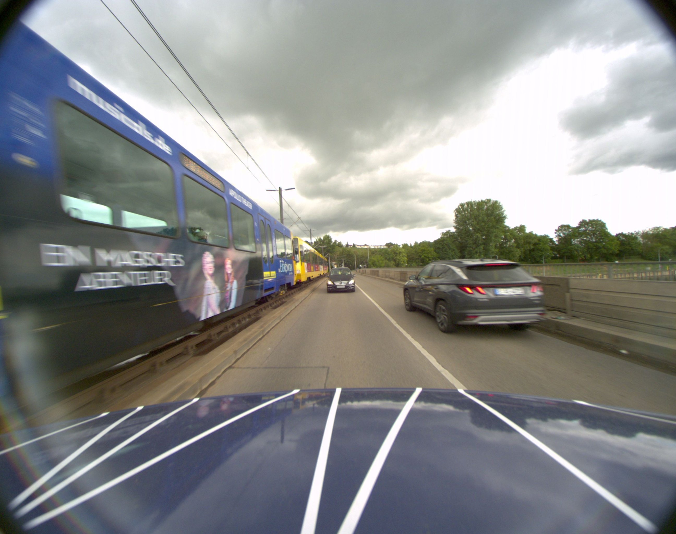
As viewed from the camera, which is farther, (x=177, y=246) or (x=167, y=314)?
(x=177, y=246)

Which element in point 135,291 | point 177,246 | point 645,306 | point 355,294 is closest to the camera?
point 135,291

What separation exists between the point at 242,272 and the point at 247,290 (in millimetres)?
539

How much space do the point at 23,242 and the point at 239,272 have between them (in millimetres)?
3874

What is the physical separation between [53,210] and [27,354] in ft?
3.87

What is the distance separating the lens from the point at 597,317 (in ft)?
15.3

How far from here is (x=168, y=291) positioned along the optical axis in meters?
3.32

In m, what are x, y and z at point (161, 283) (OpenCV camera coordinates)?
(-2.40, 0.18, 3.19)

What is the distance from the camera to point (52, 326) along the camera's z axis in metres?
1.96

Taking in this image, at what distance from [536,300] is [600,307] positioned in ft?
8.17

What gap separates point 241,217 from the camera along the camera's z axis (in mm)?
7434

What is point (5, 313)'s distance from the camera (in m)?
1.70

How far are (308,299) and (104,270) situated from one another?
34.1ft

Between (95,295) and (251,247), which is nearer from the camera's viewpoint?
(95,295)

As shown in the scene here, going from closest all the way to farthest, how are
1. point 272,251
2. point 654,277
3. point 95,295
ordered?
point 95,295 → point 654,277 → point 272,251

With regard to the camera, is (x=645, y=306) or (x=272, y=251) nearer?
(x=645, y=306)

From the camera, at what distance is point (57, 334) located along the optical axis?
1989mm

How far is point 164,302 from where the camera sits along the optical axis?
10.6 feet

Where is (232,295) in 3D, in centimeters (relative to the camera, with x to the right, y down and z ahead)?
(-236, 58, 522)

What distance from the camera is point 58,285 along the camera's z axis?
204cm

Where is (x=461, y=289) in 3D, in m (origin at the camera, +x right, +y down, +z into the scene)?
(2.36, 0.37, 4.60)

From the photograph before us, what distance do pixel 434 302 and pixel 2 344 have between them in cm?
604

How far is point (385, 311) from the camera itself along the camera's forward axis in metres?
8.49
